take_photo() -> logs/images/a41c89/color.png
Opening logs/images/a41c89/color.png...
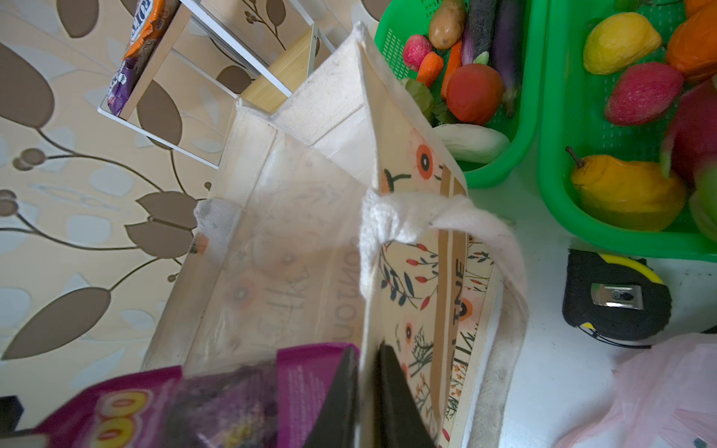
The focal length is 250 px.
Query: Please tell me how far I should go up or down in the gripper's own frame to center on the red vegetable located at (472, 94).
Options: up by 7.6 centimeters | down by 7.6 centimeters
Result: up by 7.6 centimeters
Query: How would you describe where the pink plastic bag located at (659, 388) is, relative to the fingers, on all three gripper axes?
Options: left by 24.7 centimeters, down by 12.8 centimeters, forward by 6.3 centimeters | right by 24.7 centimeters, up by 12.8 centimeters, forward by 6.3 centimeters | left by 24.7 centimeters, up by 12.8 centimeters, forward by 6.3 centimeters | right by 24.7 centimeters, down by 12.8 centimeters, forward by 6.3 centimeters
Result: right by 24.7 centimeters, down by 12.8 centimeters, forward by 6.3 centimeters
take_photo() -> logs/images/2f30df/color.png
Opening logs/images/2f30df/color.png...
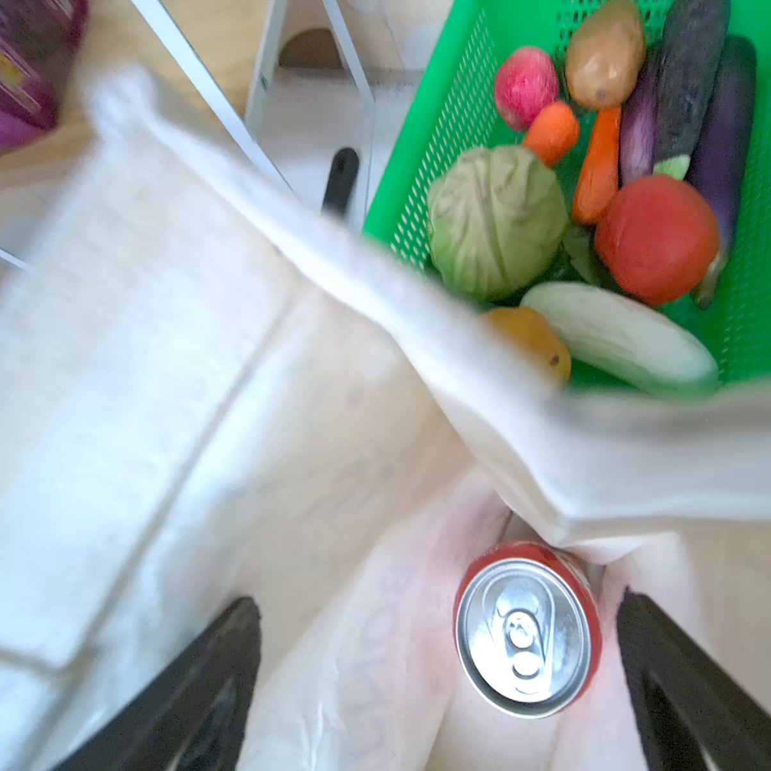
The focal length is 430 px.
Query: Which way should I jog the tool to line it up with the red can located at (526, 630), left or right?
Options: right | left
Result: right
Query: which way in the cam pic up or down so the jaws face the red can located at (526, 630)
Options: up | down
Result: down
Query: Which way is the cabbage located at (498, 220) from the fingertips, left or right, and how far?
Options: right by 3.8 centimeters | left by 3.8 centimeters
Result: right by 3.8 centimeters
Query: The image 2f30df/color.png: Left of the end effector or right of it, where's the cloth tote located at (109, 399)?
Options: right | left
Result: left
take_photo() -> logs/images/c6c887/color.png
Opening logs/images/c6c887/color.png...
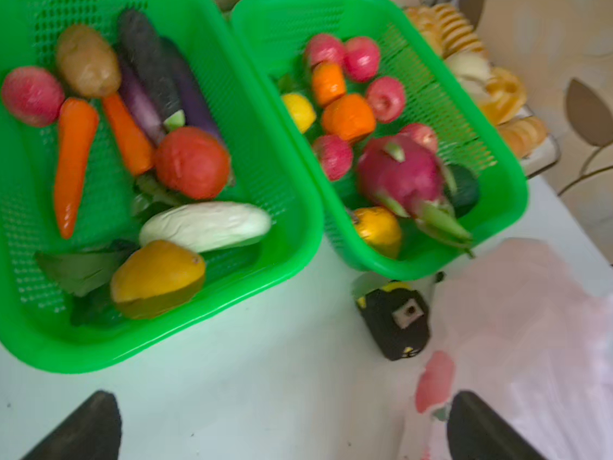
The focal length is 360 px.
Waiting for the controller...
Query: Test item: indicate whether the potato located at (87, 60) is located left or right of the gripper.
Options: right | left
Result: left
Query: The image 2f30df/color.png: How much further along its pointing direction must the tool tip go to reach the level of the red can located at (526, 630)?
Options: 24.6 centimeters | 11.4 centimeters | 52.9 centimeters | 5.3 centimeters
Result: 5.3 centimeters
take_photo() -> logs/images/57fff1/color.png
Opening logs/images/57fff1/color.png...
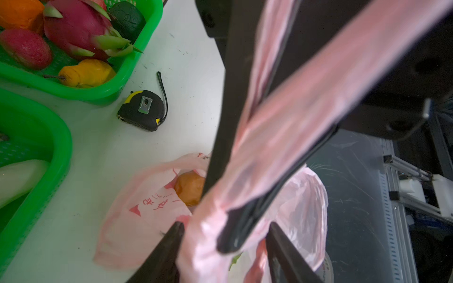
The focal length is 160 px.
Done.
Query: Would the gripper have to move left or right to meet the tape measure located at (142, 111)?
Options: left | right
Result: left
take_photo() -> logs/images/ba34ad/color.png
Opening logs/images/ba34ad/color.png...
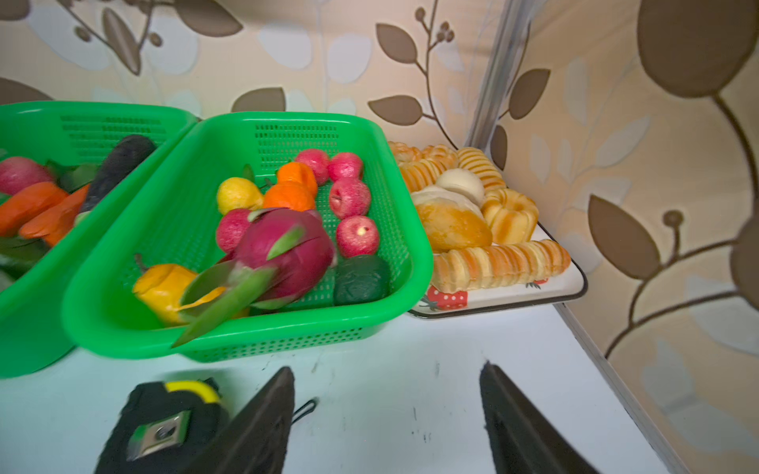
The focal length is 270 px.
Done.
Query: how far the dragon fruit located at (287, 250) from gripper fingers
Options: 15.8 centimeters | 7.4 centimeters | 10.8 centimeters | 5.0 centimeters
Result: 15.8 centimeters
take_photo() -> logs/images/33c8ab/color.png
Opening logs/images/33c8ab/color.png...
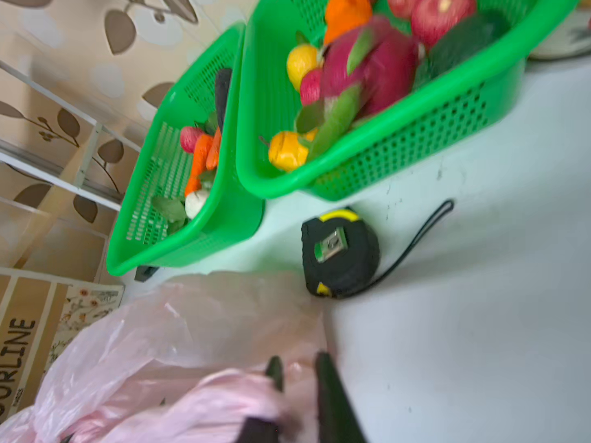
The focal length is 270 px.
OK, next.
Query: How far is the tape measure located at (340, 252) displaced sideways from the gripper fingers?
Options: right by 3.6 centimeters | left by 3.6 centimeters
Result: right by 3.6 centimeters
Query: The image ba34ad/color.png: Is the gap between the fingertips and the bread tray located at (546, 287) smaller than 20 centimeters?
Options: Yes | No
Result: No
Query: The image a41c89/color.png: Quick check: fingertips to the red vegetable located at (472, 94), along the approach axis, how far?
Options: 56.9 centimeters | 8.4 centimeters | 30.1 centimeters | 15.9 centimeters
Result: 30.1 centimeters
